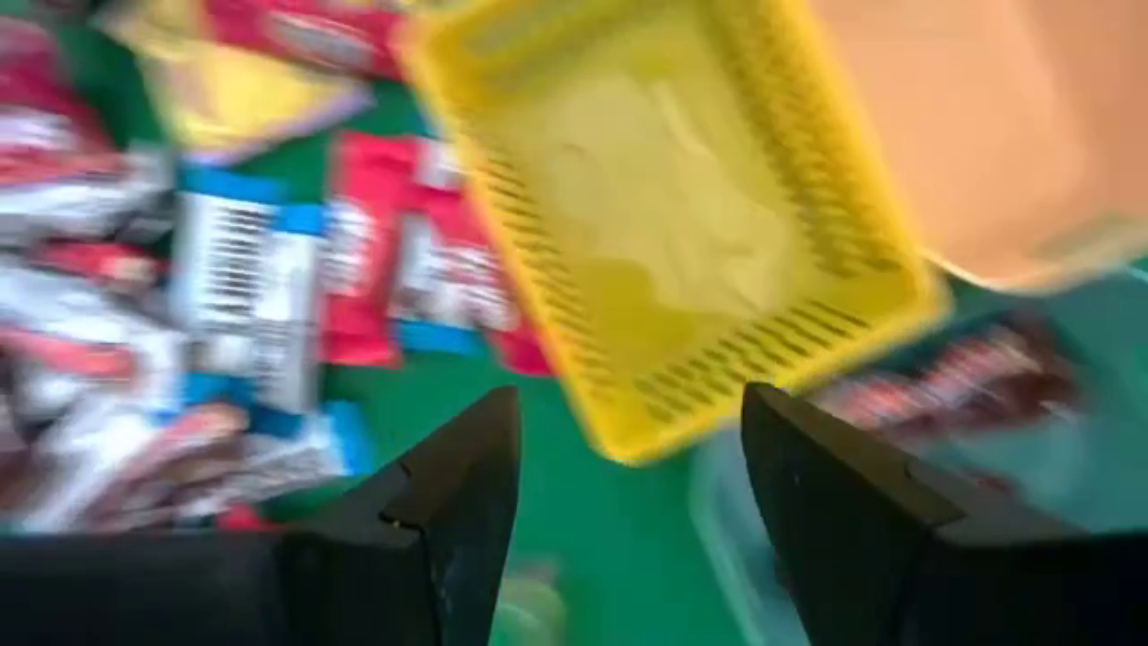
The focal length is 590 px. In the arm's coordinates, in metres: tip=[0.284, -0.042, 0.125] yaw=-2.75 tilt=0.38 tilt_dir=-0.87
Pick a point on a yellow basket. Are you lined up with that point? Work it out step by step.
Yellow basket: at (691, 212)
Going straight down, the gripper lands at: (636, 371)
Gap right in the picture ≈ 0.021 m
Gap up in the picture ≈ 0.063 m
Picture right, in the arm's axes = (cos(yaw), sin(yaw)) = (cos(-2.75), sin(-2.75)) = (-0.924, -0.382)
Picture up, in the arm's axes = (-sin(yaw), cos(yaw)) = (0.382, -0.924)
Move = gap right · picture right + gap up · picture up = 0.021 · (-0.924, -0.382) + 0.063 · (0.382, -0.924) = (0.005, -0.066) m
Goal = tip + move = (0.284, -0.042) + (0.005, -0.066) = (0.289, -0.108) m
Length of the move = √(0.005² + (-0.066)²) = 0.066 m
Lined up (within 0.02 m)? 0.066 ≥ 0.02, so no
